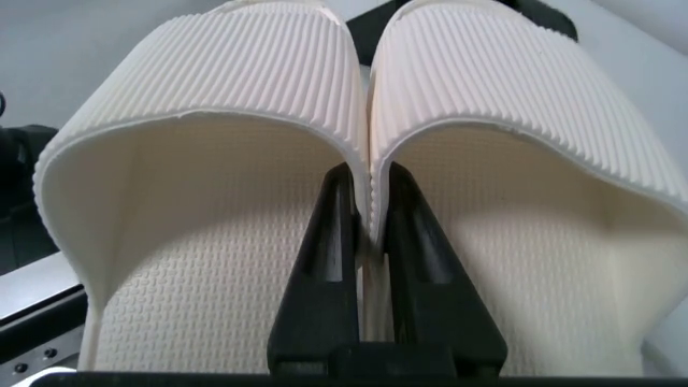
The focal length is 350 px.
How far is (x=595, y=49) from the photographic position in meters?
0.418

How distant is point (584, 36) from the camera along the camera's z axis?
0.430 metres
